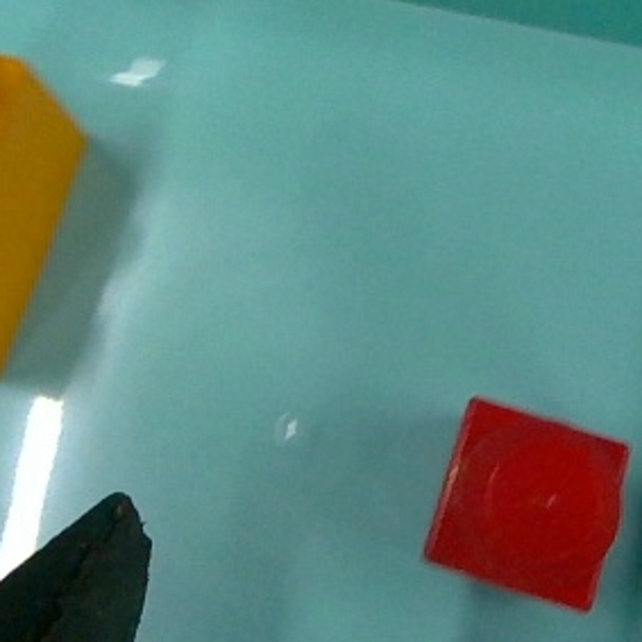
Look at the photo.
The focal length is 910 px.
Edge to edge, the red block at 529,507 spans 1.1 in.
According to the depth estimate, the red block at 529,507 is 5.6 in from the camera.
